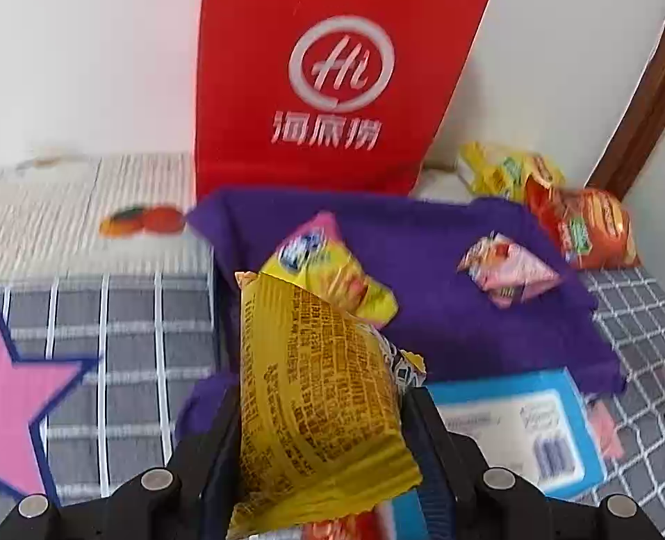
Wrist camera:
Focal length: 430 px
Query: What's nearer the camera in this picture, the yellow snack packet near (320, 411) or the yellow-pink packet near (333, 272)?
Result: The yellow snack packet.
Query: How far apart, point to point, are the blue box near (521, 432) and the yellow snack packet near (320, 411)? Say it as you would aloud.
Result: Nineteen centimetres.
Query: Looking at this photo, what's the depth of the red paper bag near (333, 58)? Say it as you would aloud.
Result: Thirty centimetres.
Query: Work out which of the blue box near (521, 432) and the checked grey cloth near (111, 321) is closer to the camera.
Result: The blue box.
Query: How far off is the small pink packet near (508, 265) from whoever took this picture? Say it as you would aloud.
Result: Thirty-six centimetres.
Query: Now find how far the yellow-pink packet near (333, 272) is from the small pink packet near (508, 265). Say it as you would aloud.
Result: Seventeen centimetres.
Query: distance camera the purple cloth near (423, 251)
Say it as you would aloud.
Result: Forty centimetres.
